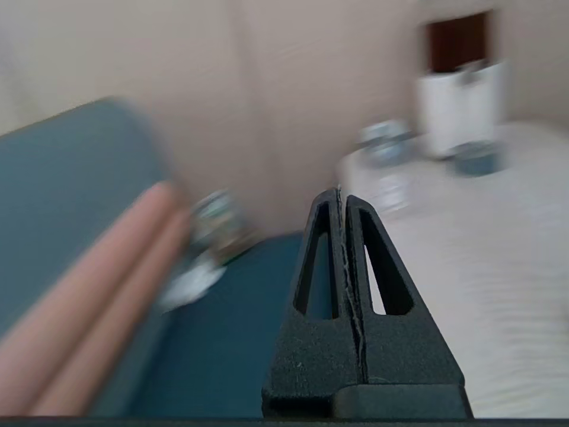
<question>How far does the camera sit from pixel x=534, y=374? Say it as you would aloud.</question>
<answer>four hundred forty-nine millimetres</answer>
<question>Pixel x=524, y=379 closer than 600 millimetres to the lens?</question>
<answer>yes</answer>
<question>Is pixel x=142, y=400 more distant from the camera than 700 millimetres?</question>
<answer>yes</answer>
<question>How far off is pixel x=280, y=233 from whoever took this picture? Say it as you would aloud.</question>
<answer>one thousand four hundred fifty-seven millimetres</answer>
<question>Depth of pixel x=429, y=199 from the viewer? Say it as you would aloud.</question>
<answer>eight hundred ninety-eight millimetres</answer>
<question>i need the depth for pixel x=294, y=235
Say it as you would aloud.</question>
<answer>one thousand four hundred sixty-one millimetres</answer>
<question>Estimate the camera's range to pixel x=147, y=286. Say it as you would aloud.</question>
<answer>one thousand twenty-one millimetres</answer>
